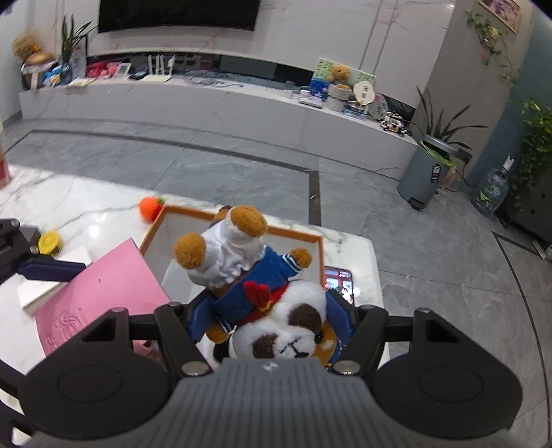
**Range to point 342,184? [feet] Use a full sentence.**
Along the camera's viewing axis, point 342,184 is 4.7 ft out.

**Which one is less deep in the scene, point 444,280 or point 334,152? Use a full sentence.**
Of point 334,152 and point 444,280, the one nearer the lens is point 444,280.

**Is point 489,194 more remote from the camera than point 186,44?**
yes

